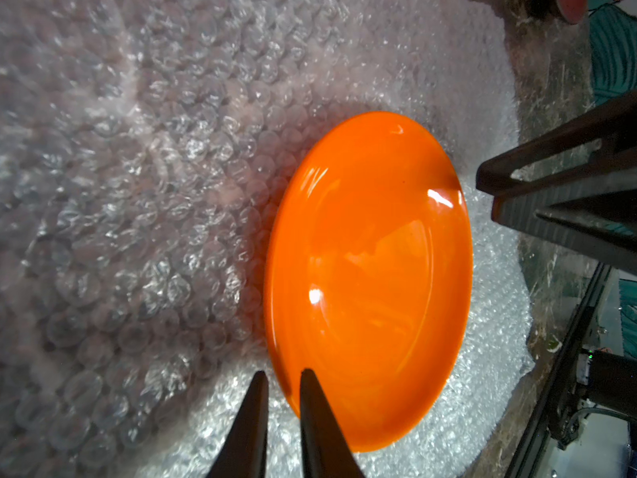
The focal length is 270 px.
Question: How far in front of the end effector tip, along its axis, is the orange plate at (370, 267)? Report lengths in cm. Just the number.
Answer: 5

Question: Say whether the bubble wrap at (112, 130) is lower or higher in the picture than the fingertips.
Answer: higher

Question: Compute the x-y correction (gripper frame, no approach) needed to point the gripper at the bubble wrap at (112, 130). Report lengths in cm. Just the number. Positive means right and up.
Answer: [-6, 8]

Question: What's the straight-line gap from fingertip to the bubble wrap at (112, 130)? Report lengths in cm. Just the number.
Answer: 10

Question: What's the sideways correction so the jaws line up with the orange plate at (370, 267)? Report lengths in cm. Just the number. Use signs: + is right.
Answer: 5

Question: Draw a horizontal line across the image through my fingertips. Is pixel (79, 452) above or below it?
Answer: below

